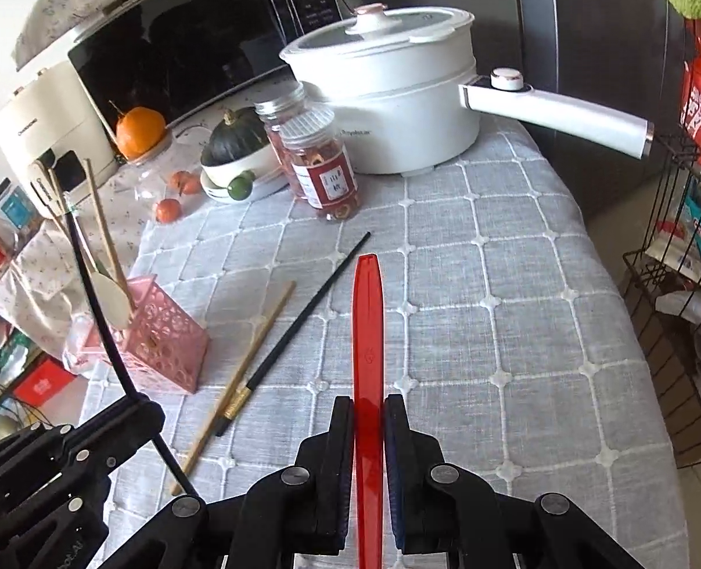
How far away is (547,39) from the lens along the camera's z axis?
35.7 cm

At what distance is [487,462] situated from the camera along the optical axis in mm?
204

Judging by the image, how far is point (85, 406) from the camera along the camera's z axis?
0.34 m

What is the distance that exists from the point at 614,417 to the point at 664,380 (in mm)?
246

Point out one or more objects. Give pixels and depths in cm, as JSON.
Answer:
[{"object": "red spoon", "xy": [369, 372], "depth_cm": 11.7}]

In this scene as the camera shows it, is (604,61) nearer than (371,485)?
No

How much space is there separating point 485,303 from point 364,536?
22.2 cm

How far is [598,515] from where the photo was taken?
5.91 inches

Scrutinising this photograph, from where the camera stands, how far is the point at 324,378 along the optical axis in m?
0.28

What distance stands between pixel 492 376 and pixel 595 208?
0.62 meters

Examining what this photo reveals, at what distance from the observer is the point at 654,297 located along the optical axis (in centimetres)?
32.3

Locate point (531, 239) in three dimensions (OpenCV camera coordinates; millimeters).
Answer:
(170, -46, 308)

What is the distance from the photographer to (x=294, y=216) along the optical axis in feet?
1.42

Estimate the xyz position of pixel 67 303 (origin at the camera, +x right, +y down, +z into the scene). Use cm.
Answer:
(-64.9, 2.5, 63.0)

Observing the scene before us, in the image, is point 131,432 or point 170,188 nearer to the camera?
point 131,432

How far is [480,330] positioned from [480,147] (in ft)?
0.89

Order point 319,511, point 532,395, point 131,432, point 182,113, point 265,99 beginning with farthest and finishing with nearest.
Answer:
1. point 182,113
2. point 265,99
3. point 532,395
4. point 131,432
5. point 319,511

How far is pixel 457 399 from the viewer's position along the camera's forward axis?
0.790ft
